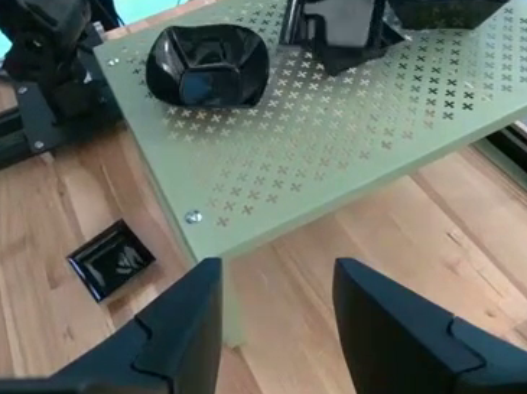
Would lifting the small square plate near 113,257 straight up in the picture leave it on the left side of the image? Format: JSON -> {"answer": "yes"}
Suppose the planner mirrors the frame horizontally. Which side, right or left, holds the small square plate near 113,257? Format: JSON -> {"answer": "right"}
